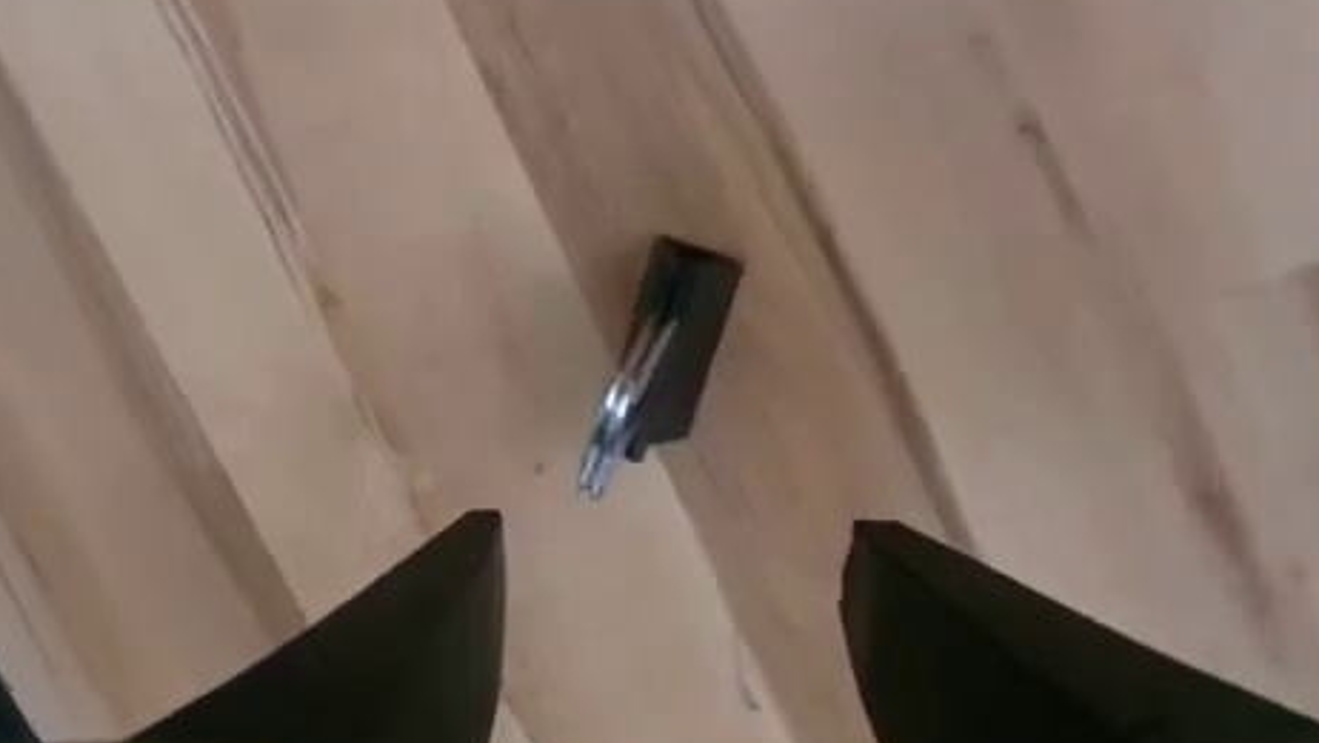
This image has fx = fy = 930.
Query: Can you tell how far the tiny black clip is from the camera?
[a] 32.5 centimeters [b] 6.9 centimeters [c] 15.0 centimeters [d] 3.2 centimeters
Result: c
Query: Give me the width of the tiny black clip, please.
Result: 1.5 centimeters
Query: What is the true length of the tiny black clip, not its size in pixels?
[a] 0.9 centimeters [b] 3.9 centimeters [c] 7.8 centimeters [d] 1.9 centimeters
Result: b
